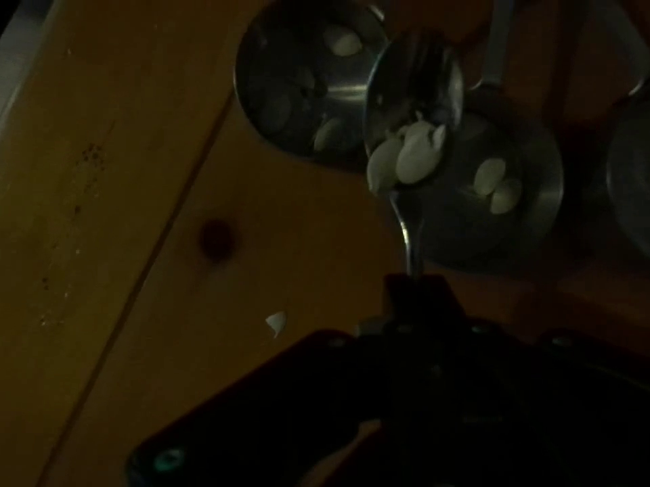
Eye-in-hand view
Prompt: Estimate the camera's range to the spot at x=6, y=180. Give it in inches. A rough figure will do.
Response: 9 in, roughly.

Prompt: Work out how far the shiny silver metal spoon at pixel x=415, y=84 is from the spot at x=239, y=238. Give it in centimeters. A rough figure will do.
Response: Close to 11 cm.

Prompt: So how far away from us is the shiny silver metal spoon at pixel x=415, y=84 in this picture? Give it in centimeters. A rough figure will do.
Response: It's roughly 15 cm from the lens.

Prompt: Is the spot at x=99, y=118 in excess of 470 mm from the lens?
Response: no

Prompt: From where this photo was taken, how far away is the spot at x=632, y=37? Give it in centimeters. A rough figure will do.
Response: About 19 cm.

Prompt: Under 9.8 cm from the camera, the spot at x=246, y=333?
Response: no

